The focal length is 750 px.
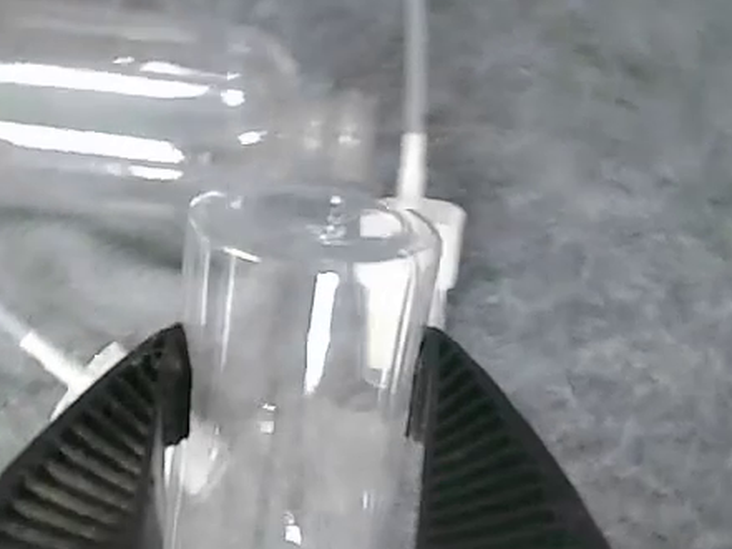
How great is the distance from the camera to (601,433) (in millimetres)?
200

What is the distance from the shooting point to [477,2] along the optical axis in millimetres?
163

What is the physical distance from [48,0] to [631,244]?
0.478 feet

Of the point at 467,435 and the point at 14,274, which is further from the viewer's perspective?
the point at 14,274

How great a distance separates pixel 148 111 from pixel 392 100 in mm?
57

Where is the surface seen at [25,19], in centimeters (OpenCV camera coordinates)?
(-7.7, -5.8, 16.3)

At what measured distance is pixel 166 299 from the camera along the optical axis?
0.187 meters

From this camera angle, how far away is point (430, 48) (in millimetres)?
167

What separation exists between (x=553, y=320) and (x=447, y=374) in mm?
72

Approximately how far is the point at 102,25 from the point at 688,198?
14.0cm

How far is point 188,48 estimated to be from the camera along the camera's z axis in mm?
165

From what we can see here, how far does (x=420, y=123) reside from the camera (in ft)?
0.565

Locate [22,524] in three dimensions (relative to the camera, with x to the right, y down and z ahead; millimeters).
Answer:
(-40, 29, 86)

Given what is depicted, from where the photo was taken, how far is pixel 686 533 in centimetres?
21.1

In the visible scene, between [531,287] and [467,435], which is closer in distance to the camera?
[467,435]

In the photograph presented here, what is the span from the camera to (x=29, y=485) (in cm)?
9.3

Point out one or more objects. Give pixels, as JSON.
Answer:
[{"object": "uncapped clear bottle", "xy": [304, 319]}]
